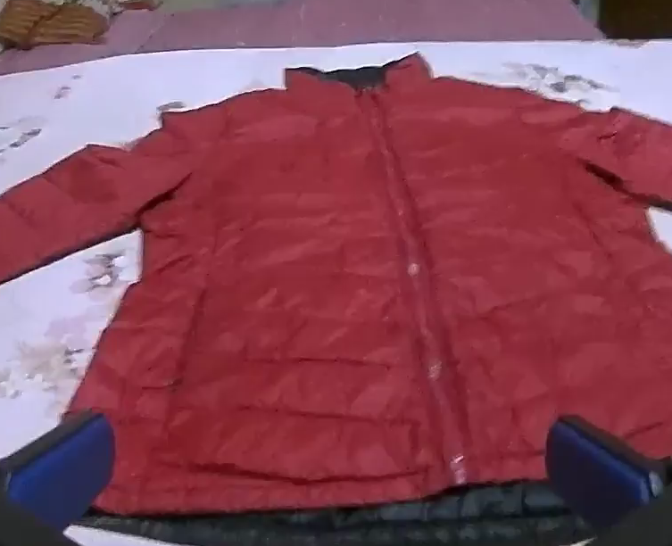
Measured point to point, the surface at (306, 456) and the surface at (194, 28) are 197 centimeters apart.
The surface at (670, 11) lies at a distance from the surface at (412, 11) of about 199 centimeters.
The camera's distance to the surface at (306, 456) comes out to 35 centimeters.
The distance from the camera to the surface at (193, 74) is 89 centimeters.
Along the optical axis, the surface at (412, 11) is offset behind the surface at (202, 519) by 161 centimeters.
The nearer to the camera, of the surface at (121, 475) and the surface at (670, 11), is the surface at (121, 475).
